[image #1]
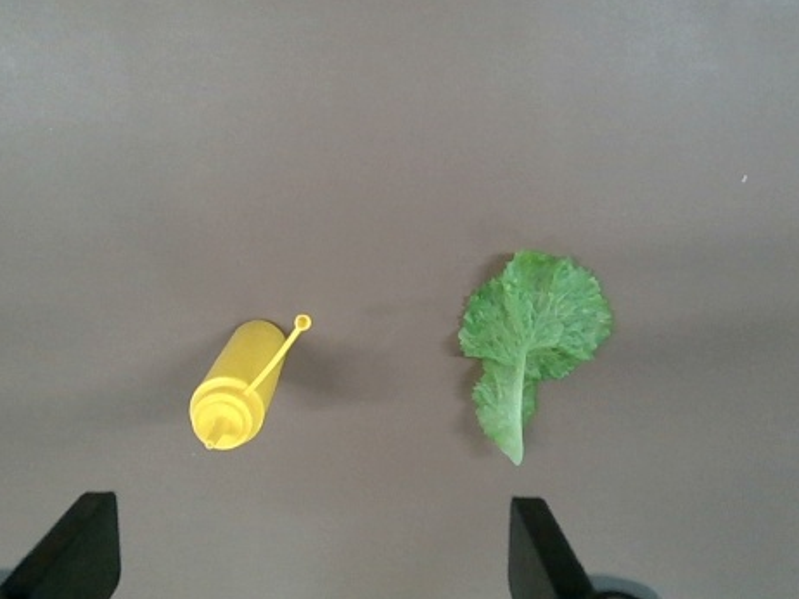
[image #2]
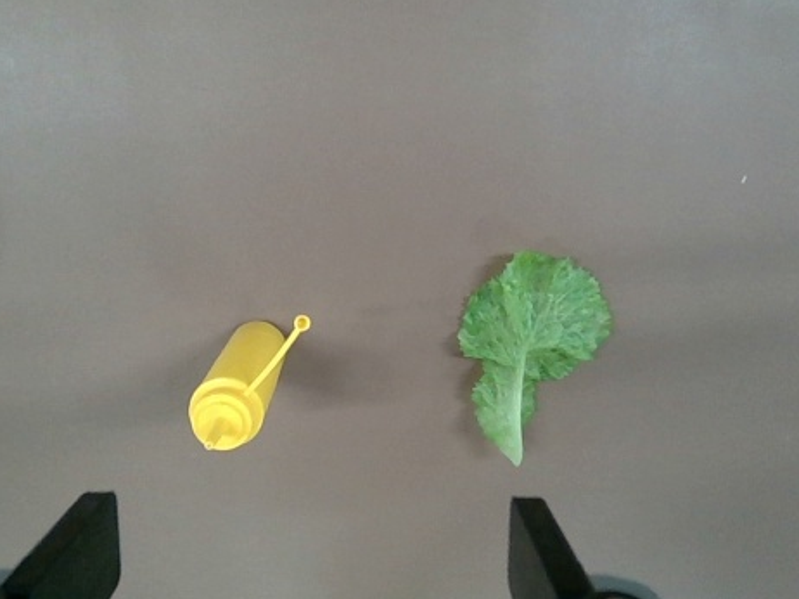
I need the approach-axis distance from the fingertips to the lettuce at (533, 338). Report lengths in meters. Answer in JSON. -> {"value_m": 0.372}
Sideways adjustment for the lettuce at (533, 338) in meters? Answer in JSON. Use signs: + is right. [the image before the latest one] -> {"right_m": 0.151}
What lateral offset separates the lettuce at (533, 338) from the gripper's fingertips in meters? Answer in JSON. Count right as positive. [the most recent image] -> {"right_m": 0.151}
